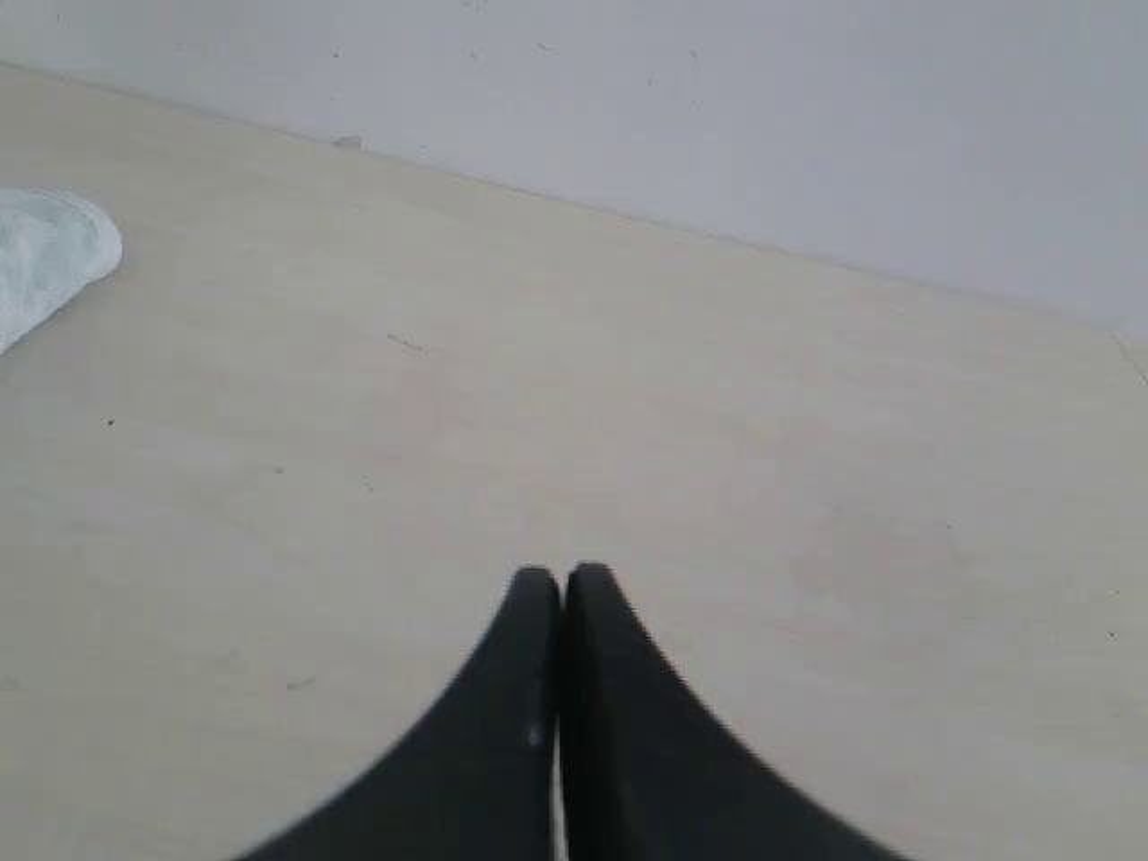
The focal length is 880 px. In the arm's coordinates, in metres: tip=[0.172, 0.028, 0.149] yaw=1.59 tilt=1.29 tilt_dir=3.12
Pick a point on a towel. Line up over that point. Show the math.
Towel: at (45, 252)
Spot straight below the gripper: below the image
Offset right in the image ≈ -0.229 m
Offset up in the image ≈ 0.305 m
Image right, in the arm's axes = (cos(yaw), sin(yaw)) = (cos(1.59), sin(1.59)) = (-0.019, 1.000)
Image up, in the arm's axes = (-sin(yaw), cos(yaw)) = (-1.000, -0.019)
Move = offset right × image right + offset up × image up = -0.229 × (-0.019, 1.000) + 0.305 × (-1.000, -0.019) = (-0.301, -0.235) m
Goal = tip + move = (0.172, 0.028) + (-0.301, -0.235) = (-0.129, -0.207) m
Length of the move = √((-0.301)² + (-0.235)²) = 0.382 m
Lined up before moving (within 0.02 m)? 0.382 ≥ 0.02, so no
